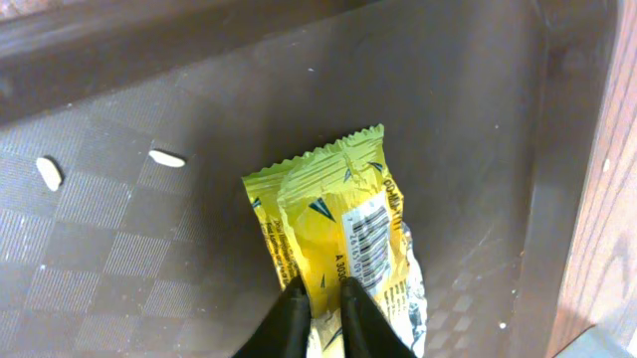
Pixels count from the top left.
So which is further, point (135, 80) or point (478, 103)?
point (478, 103)
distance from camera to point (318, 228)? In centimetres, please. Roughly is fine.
8
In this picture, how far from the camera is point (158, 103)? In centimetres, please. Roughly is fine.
7
